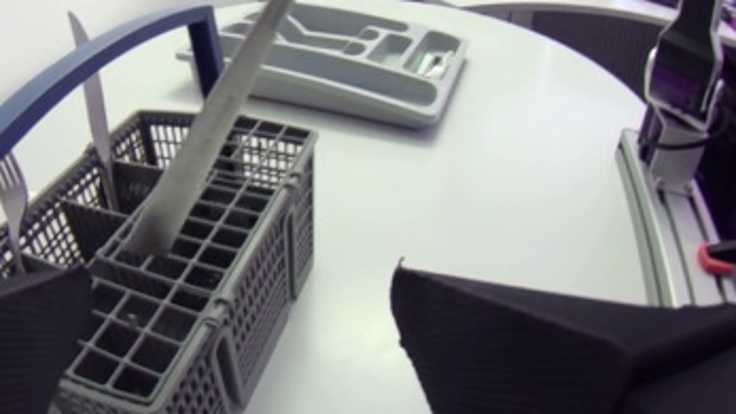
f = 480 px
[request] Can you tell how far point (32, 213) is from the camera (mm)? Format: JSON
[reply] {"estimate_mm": 236}
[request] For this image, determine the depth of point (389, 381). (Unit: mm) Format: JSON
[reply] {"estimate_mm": 309}
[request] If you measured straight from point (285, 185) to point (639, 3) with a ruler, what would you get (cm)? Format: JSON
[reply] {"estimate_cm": 147.6}
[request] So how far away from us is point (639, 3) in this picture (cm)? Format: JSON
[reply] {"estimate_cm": 124.9}
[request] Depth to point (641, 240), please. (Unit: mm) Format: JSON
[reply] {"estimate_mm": 414}
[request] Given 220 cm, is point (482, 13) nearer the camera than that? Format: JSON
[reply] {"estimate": true}
